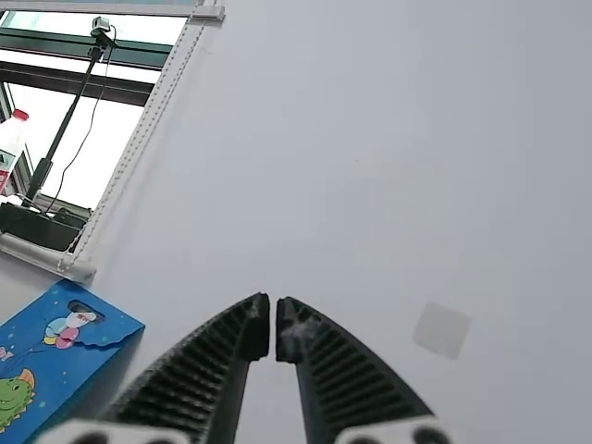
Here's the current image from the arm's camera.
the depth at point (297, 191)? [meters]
0.638 m
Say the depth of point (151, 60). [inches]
39.5 in
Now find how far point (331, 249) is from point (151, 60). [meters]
0.716 m
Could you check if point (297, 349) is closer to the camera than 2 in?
No
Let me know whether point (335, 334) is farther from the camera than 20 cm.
No
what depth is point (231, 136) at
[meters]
0.702 m
